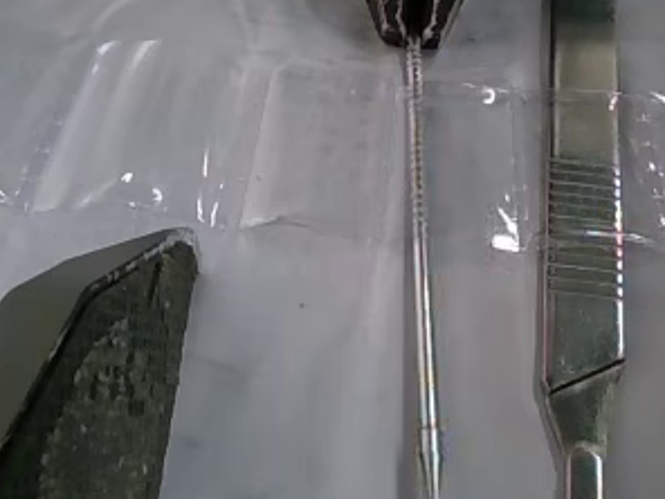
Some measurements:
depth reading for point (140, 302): 8.1 cm.
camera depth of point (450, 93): 12.4 cm.
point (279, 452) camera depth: 9.4 cm.
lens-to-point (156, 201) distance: 11.5 cm.
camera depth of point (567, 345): 9.8 cm.
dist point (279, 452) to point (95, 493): 2.6 cm.
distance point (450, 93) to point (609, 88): 2.3 cm.
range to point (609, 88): 12.2 cm.
